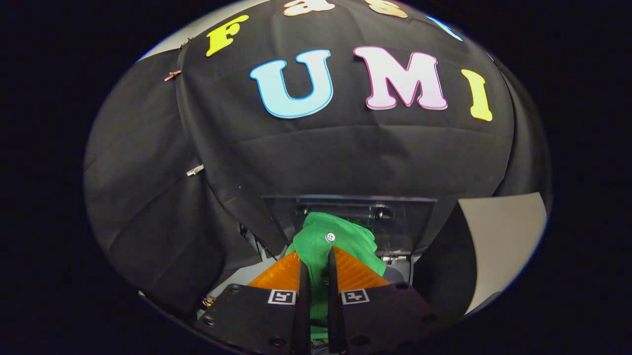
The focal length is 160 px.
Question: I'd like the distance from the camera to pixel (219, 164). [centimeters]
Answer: 71.7 centimetres

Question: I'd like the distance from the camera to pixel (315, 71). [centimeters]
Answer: 43.9 centimetres

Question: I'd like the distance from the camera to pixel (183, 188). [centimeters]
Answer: 62.3 centimetres

